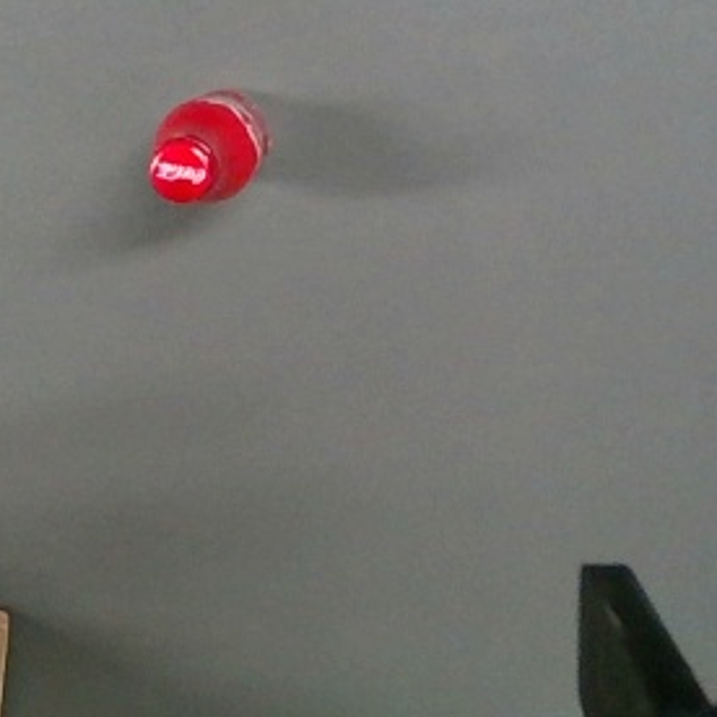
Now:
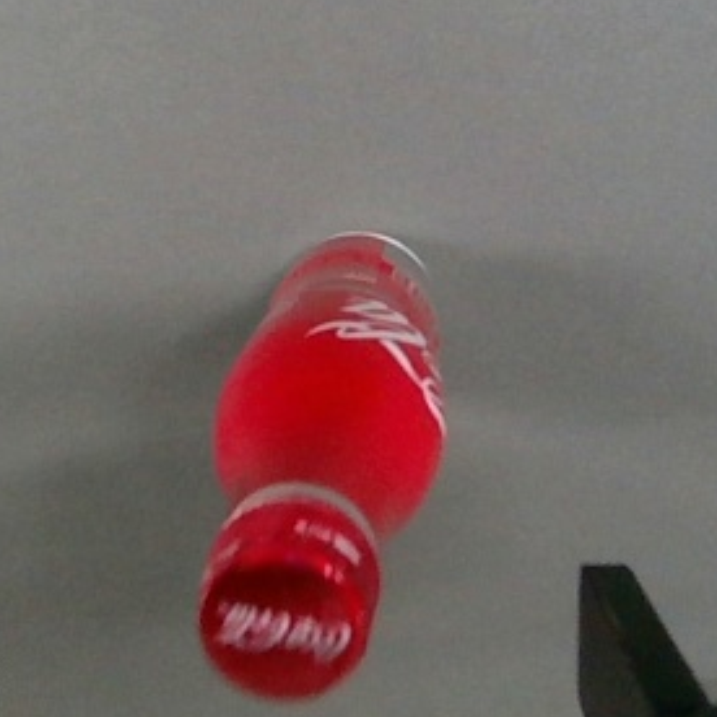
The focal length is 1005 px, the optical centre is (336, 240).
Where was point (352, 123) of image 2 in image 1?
[221, 28]
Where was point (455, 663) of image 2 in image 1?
[287, 337]
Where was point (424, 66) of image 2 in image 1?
out of view
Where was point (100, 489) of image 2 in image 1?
[83, 239]
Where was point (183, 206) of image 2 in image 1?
[129, 74]
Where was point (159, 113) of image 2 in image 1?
[116, 23]
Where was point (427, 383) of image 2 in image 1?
[246, 129]
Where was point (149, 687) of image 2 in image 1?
[112, 358]
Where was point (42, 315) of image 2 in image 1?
[51, 137]
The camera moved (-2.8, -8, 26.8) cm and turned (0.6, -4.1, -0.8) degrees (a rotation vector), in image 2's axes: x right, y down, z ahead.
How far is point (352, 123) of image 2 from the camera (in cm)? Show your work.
In image 1: (221, 28)
Lens distortion: small
With the camera's turn undone = (221, 28) rotated by (-0.6, 4.1, 0.8) degrees = (296, 39)
Shift in y = 39 − 123 = -84 px
Pixels from centre = 39 − 240 = -201 px
Depth = (focal length × move down − pixels from centre × move ahead) / shift = (1005 × (-8) − (-201) × 26.8) / (-84) = (-8040 − (-5386.8)) / (-84) = -2653.2 / (-84) = 31.6 cm
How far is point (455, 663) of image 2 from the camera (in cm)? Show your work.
In image 1: (287, 337)
Lens distortion: small
With the camera's turn undone = (287, 337) rotated by (-0.6, 4.1, 0.8) degrees = (358, 347)
Shift in y = 347 − 663 = -316 px
Pixels from centre = 347 − 240 = 107 px
Depth = (focal length × move down − pixels from centre × move ahead) / shift = (1005 × (-8) − 107 × 26.8) / (-316) = (-8040 − 2867.6) / (-316) = -10907.6 / (-316) = 34.5 cm
